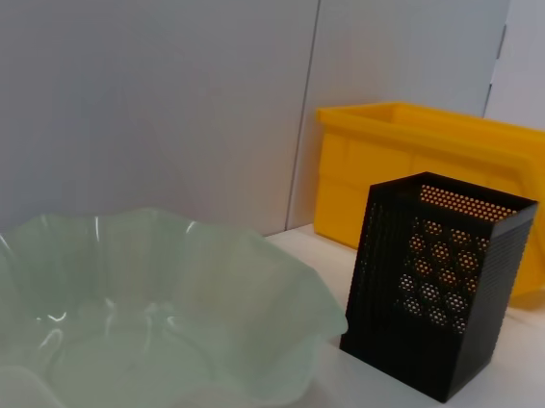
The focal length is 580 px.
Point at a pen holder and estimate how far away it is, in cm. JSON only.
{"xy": [434, 283], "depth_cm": 32.3}
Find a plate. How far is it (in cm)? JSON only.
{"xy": [112, 321], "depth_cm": 37.4}
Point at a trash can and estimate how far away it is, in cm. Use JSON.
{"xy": [409, 159], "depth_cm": 47.8}
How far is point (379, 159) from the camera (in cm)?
49.7
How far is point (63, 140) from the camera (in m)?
0.378
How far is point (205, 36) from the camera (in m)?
0.433
